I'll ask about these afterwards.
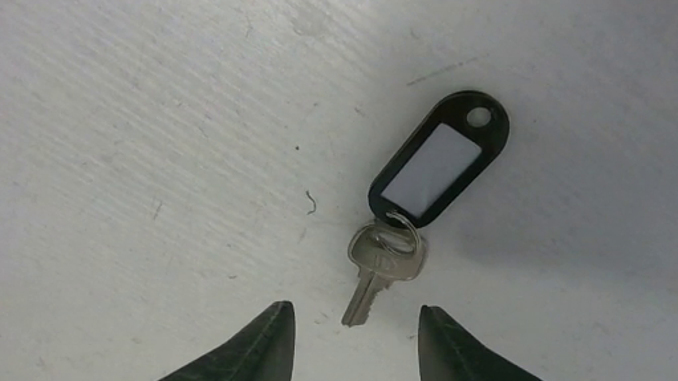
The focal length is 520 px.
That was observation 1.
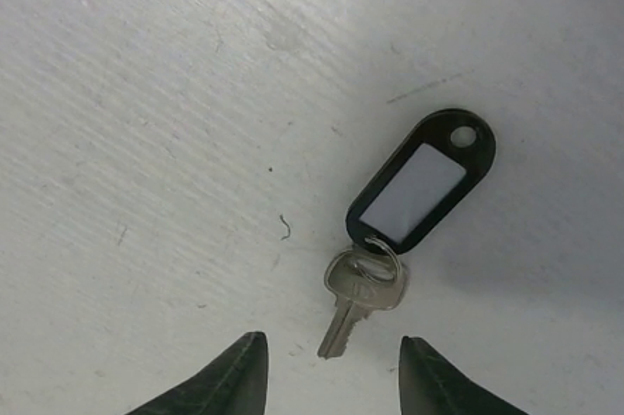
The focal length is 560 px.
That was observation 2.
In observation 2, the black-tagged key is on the right.
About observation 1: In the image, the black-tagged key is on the right.
